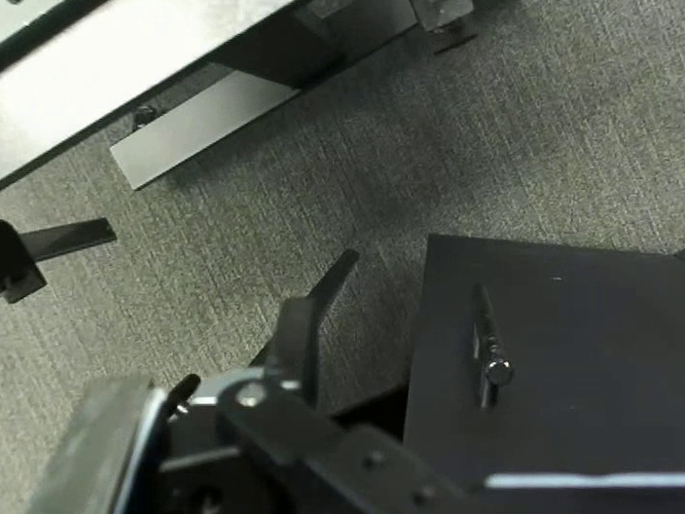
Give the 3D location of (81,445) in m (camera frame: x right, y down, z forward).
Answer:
(-0.036, 0.026, 0.103)

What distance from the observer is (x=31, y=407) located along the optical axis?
122.3 centimetres

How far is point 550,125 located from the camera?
99.9cm

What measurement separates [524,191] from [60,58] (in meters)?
0.825

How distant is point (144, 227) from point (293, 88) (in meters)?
0.334

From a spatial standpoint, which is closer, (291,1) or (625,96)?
(291,1)

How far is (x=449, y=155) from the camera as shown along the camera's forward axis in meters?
1.044

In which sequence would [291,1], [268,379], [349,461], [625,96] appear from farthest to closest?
[625,96] → [291,1] → [268,379] → [349,461]

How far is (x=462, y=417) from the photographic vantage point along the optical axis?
365 mm

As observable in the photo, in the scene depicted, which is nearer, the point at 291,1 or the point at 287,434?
the point at 287,434

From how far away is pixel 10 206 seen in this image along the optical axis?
3.863 ft

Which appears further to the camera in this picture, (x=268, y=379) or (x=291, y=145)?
(x=291, y=145)

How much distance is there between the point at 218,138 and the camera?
3.479ft

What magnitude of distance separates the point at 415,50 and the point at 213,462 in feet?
3.230

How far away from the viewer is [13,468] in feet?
4.092

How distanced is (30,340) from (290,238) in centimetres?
46.6

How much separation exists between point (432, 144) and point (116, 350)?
1.997 ft

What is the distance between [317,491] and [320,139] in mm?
1007

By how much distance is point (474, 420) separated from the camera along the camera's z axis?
1.187 ft

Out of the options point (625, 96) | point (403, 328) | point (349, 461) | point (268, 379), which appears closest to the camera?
point (349, 461)

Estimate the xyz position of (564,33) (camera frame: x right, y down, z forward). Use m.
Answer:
(0.309, -0.311, 0.970)

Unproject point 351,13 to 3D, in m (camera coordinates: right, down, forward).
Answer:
(0.014, -0.346, 1.009)

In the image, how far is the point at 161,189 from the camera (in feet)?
3.720
